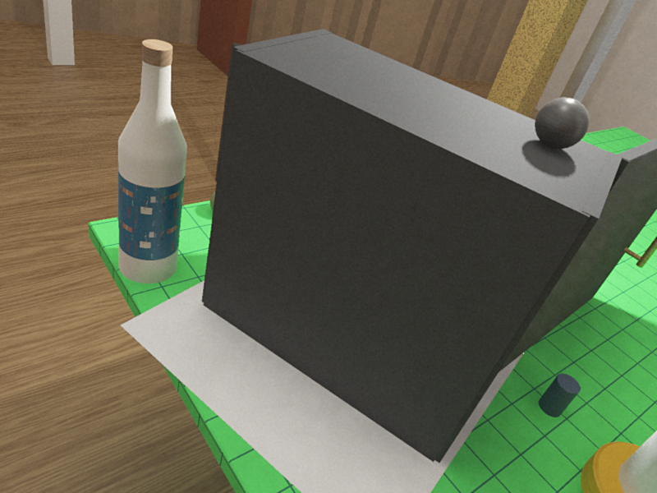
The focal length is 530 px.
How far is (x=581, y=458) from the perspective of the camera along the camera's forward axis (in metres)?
0.641

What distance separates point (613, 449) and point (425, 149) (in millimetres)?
439

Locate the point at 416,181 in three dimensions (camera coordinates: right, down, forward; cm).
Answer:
(7.5, -5.5, 45.6)

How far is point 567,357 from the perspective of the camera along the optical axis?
78.0 centimetres

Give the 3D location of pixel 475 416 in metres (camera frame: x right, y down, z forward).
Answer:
(0.181, 0.208, 0.654)

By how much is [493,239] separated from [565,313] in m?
0.444

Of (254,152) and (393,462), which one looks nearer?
(254,152)

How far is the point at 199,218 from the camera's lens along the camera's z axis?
83.9 centimetres

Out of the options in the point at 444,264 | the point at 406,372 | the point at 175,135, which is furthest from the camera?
the point at 175,135

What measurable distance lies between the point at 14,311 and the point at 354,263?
4.163 feet

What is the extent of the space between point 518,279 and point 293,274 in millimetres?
240

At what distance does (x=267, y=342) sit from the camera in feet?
2.150

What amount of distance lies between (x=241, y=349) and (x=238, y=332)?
1.11 inches

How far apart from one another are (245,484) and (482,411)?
309 millimetres

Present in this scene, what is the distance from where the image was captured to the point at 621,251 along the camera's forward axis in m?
0.821

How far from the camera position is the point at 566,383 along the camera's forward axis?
0.663 meters

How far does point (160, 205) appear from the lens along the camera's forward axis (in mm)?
634

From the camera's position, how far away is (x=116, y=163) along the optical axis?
2109 millimetres

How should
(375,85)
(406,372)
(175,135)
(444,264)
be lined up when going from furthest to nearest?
1. (175,135)
2. (406,372)
3. (375,85)
4. (444,264)

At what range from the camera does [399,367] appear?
55.6cm

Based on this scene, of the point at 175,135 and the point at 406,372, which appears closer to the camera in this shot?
the point at 406,372

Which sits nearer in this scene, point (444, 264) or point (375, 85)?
point (444, 264)

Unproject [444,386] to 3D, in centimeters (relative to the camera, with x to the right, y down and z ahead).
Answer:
(11.6, 14.0, 53.5)
